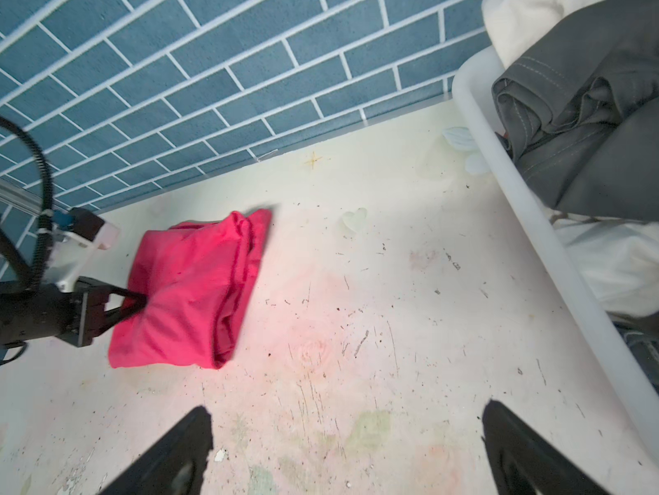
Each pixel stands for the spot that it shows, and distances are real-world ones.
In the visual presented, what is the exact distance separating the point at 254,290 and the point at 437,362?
0.237 m

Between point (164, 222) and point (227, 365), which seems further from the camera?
point (164, 222)

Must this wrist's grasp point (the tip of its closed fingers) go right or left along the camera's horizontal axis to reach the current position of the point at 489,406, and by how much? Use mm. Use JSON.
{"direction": "right", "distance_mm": 49}

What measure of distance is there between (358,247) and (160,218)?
1.372 ft

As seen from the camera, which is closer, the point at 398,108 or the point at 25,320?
the point at 25,320

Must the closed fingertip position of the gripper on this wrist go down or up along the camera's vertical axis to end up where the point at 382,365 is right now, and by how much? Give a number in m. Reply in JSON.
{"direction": "down", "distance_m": 0.054}

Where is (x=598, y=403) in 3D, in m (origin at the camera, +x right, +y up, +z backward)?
(0.199, -0.108, -0.191)

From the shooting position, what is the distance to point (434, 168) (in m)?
0.341

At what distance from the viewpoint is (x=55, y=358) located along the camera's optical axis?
487mm

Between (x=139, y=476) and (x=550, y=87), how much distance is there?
29.8 cm

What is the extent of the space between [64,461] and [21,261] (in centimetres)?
28.3

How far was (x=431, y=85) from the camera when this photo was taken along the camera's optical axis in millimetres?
400

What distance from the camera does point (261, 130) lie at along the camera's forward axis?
1.614 ft

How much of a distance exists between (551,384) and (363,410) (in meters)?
0.157

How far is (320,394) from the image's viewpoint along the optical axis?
0.911ft

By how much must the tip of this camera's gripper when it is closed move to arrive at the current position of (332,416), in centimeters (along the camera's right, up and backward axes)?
(0.0, -10.0, -17.1)

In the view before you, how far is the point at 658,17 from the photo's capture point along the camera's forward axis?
0.580 feet

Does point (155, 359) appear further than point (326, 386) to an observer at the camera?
Yes

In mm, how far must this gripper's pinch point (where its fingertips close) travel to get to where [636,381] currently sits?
142

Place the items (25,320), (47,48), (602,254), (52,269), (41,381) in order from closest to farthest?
(602,254), (25,320), (52,269), (47,48), (41,381)

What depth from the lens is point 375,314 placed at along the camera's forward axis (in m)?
0.291

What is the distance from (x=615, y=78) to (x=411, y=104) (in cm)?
26.0

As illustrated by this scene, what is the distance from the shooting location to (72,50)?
40.0cm

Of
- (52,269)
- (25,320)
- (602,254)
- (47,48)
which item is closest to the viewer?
(602,254)

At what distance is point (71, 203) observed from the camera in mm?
699

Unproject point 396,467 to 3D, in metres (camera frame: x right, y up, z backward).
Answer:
(0.057, -0.173, -0.225)

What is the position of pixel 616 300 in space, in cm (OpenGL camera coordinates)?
(19.0, -3.3, -17.3)
